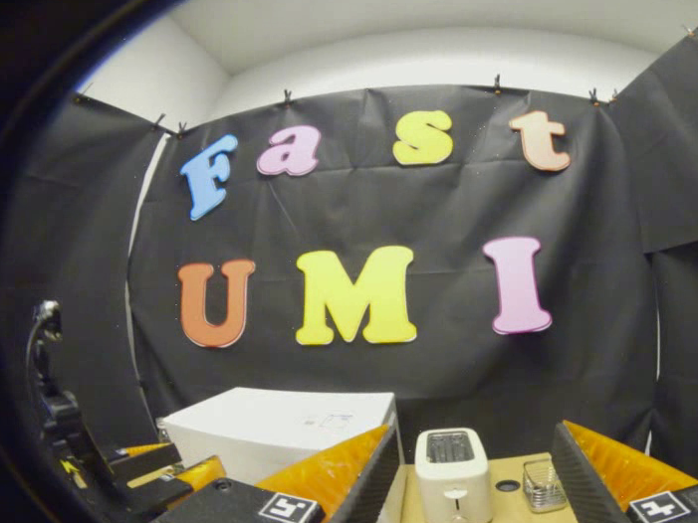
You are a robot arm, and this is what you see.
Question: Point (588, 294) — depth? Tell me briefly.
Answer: Depth: 707 millimeters.

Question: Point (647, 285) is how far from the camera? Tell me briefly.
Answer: Somewhere near 633 millimeters.

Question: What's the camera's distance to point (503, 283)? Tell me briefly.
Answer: Roughly 793 millimeters from the viewpoint.

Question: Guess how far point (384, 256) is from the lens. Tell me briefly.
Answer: About 919 millimeters from the camera.

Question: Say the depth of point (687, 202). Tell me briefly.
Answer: Around 461 millimeters.

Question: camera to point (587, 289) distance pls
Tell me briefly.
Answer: Close to 712 millimeters.

